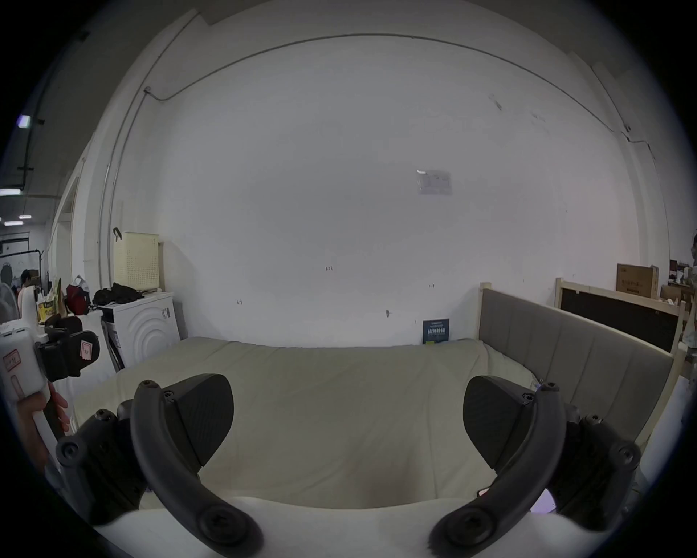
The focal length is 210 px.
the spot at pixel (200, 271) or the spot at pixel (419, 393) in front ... the spot at pixel (419, 393)
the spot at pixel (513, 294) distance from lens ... 112.3 cm
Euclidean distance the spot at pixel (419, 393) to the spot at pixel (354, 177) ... 116.1 cm
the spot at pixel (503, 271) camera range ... 111.6 cm
